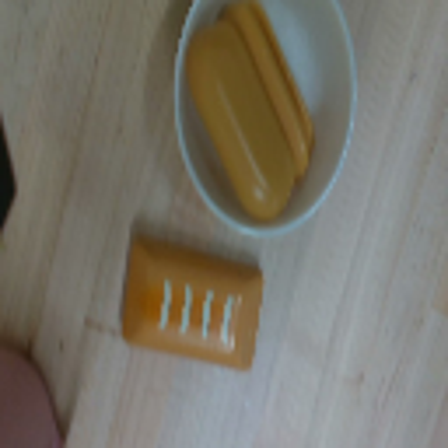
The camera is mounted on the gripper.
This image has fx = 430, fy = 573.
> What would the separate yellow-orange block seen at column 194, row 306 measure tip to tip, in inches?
3.5 inches
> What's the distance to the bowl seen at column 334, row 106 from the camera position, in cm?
29.5 centimetres
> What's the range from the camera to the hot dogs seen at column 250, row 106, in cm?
26.7 centimetres
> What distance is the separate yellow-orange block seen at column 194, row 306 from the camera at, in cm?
29.0 centimetres
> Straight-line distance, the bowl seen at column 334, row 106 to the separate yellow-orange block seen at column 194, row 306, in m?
0.139 metres
